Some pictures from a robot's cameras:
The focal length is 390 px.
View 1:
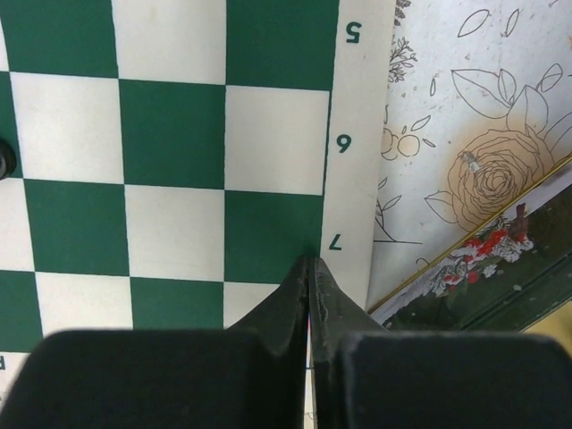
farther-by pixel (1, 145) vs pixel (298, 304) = 5 centimetres.
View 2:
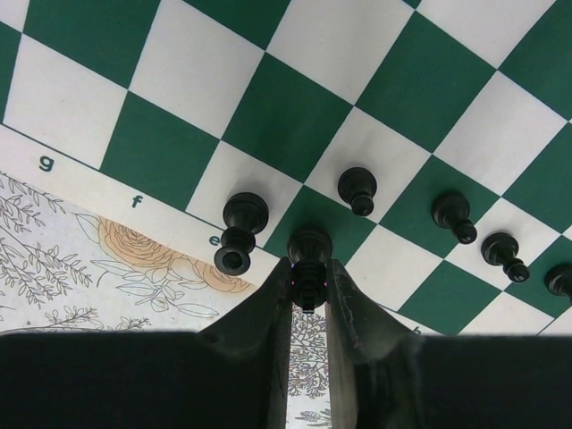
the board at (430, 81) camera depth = 14 centimetres.
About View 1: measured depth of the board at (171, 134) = 14 centimetres.
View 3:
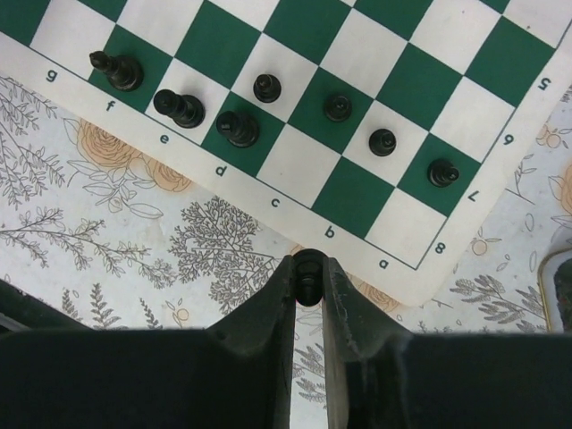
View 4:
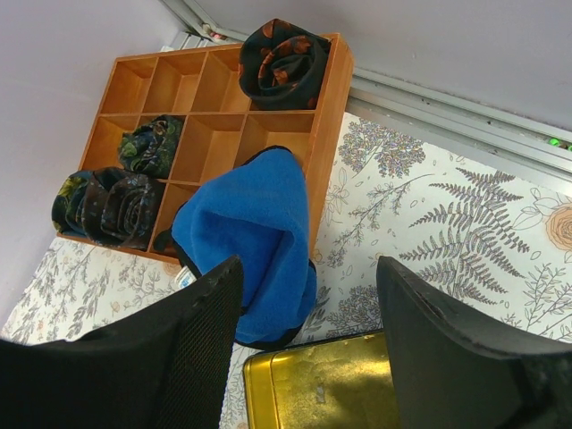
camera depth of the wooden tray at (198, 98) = 46 centimetres.
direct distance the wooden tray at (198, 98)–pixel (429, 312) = 43 centimetres.
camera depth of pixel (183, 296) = 10 centimetres.
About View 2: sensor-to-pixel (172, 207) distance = 17 centimetres.
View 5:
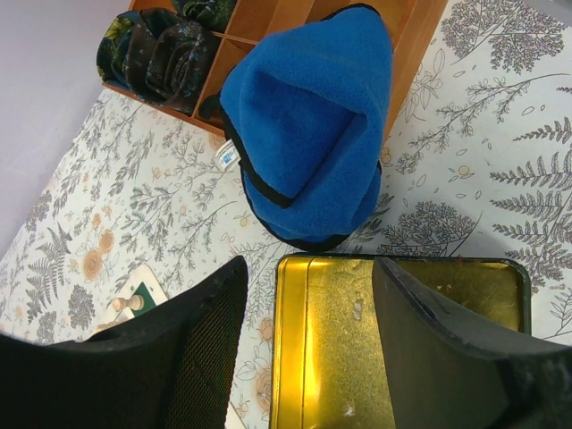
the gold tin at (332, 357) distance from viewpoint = 32 centimetres.
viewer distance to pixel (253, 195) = 32 centimetres.
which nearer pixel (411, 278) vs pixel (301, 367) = Pixel (411, 278).
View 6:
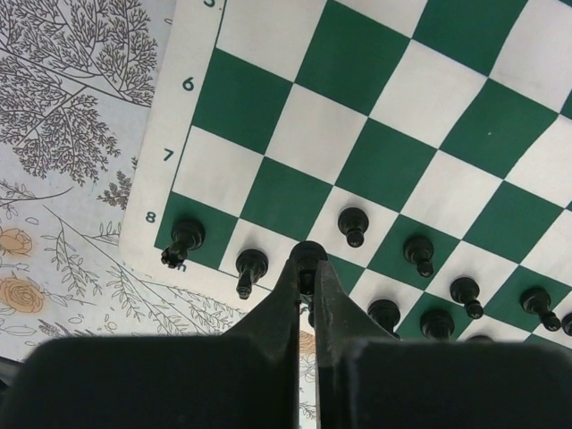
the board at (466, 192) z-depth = 19 centimetres.
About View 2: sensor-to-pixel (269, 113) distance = 15 centimetres.
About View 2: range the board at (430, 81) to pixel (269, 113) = 6 centimetres.
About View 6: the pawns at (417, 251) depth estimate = 20 centimetres.
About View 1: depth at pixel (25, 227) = 15 centimetres.
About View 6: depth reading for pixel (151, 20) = 17 centimetres.
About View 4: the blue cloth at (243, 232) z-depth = 32 centimetres.
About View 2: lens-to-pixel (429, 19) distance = 13 centimetres.
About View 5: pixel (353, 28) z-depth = 26 centimetres.
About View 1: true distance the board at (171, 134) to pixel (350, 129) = 6 centimetres.
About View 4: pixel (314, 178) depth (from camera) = 38 centimetres.
